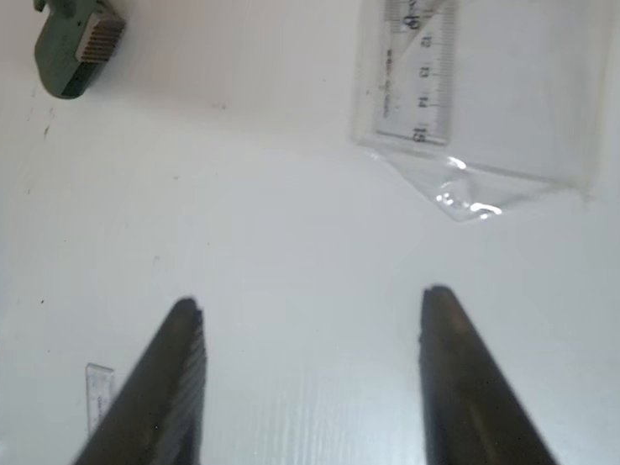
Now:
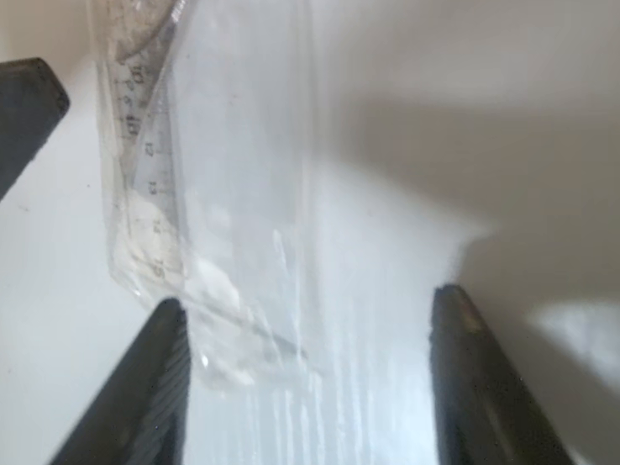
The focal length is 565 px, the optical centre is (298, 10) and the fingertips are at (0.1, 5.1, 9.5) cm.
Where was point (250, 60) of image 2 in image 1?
out of view
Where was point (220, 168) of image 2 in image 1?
[506, 54]
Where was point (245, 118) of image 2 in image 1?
[543, 16]
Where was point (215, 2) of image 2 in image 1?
out of view
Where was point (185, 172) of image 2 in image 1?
[463, 59]
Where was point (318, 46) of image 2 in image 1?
out of view
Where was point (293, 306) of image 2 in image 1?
[571, 152]
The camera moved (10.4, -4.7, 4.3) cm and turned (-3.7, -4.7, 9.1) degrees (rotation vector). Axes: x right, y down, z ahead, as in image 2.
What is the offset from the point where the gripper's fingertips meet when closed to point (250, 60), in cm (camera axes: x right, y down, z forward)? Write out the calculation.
In image 1: out of view, so can't triangulate
Depth ≈ 12.7 cm
Right of the camera = (x - centre x) * depth / focal length = (250 - 298) * 12.7 / 565 = -1.1 cm
Down from the camera = (y - centre y) * depth / focal length = (60 - 10) * 12.7 / 565 = 1.1 cm
From the fingertips = (right, down, depth) - fingertips = (-1.1, 1.1, 12.7) - (0.1, 5.1, 9.5) = (-1.2, -4.0, 3.2) cm
Between the fingers? no
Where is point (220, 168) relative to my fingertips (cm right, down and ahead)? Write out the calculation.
In image 1: (506, 54)
Lens distortion: small
Without the rotation = (506, 54) rotated by (3.7, 4.7, -9.1) degrees = (562, -20)
Disparity in x = 562 - 220 = 342 px
Pixels from centre = 562 - 298 = 264 px
Depth = (focal length * move right - pixels from centre * move ahead) / disparity = (565 * 10.4 - 264 * 4.3) / 342 = (5876 - 1135.2) / 342 = 4740.8 / 342 = 13.9 cm
Right of the camera ≈ -1.9 cm
Down from the camera ≈ 3.6 cm
From the fingertips = (right, down, depth) - fingertips = (-1.9, 3.6, 13.9) - (0.1, 5.1, 9.5) = (-2.0, -1.5, 4.4) cm
Between the fingers? no
